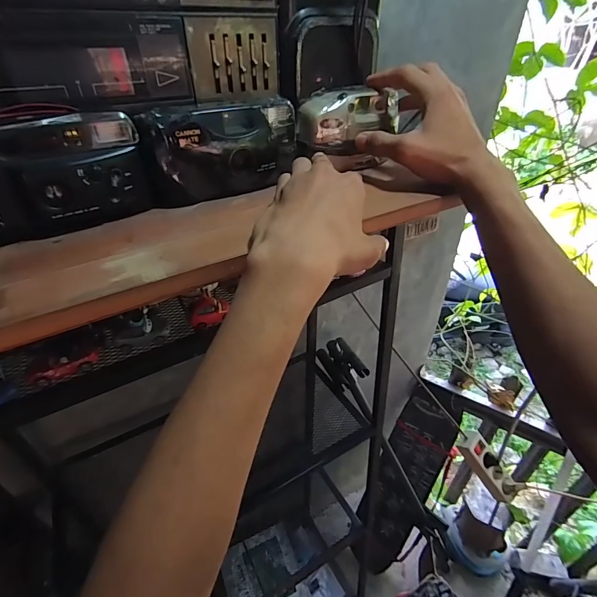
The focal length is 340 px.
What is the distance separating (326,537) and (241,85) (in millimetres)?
1672

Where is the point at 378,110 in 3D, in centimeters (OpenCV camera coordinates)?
(8.0, -18.9, 35.2)

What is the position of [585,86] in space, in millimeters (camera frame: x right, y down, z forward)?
(674, -498, 837)

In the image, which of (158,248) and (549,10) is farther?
(549,10)

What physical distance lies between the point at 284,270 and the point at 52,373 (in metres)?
0.264

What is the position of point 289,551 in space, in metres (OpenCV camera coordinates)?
(-0.031, 0.836, 1.113)

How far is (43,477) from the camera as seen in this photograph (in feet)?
2.016

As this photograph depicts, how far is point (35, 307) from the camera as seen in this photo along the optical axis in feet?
0.617

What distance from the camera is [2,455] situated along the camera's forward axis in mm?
540

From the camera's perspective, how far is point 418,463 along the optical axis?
4.273ft

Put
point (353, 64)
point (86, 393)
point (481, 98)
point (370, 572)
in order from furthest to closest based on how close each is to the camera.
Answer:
point (370, 572) → point (481, 98) → point (86, 393) → point (353, 64)

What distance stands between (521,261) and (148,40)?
34.1 cm

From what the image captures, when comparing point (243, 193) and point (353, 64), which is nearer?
point (243, 193)

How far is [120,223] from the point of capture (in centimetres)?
27.0

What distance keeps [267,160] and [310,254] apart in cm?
15.1

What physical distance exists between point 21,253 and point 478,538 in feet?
5.885

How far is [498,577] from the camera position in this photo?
1.363 meters

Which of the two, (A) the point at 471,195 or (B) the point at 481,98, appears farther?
(B) the point at 481,98

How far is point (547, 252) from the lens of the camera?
0.882 feet

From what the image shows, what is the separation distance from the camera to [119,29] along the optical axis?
261 mm

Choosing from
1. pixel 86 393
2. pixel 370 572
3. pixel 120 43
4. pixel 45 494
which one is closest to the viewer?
pixel 120 43

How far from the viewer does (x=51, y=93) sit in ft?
0.846
